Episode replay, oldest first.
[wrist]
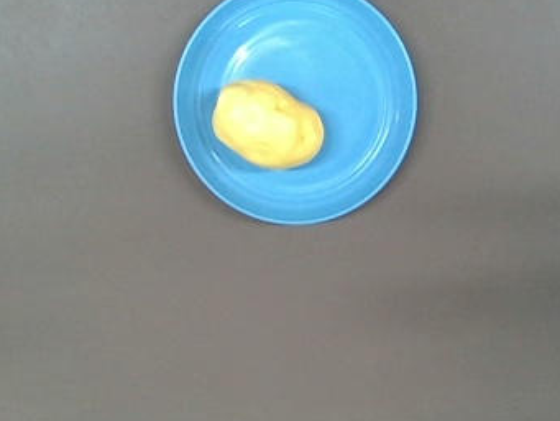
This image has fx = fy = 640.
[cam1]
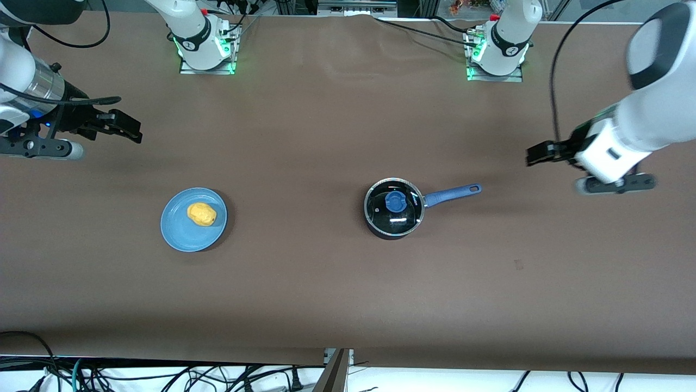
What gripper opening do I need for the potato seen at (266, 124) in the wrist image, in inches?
2.4 inches.
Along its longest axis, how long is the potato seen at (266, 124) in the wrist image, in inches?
3.5 inches.
